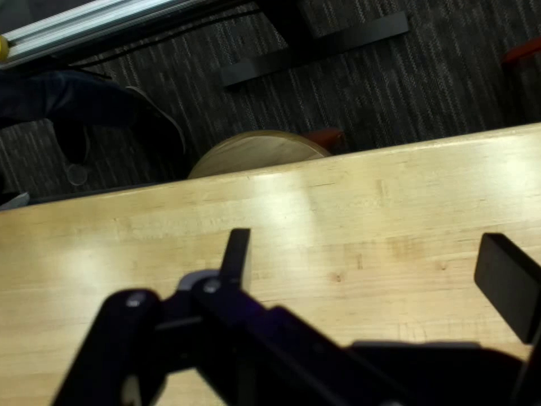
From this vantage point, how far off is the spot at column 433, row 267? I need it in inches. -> I'd say 14.0 in.
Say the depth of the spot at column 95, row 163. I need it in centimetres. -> The depth is 145.5 cm.
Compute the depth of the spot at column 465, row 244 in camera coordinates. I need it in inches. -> Close to 13.6 in.
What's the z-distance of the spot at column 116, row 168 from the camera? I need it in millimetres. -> It's about 1439 mm away.
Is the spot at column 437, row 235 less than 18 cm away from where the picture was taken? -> Nope.
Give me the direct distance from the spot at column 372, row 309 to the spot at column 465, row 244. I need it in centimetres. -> Just about 10.1 cm.
